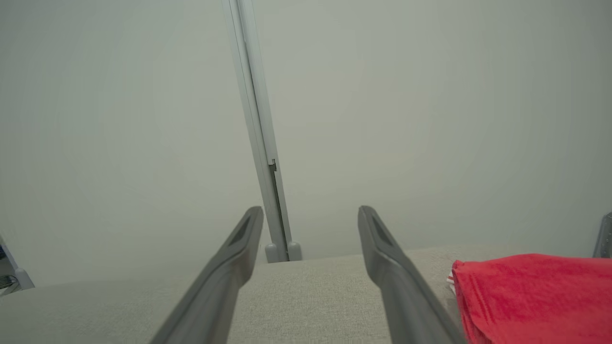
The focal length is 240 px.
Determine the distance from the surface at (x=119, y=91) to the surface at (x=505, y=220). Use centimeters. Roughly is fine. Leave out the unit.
112

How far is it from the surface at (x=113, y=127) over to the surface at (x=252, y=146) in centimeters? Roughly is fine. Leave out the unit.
40

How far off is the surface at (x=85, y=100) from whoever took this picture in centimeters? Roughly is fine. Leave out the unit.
63

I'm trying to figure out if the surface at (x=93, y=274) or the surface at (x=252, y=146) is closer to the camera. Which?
surface at (x=252, y=146)

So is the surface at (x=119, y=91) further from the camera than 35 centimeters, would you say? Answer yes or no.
yes

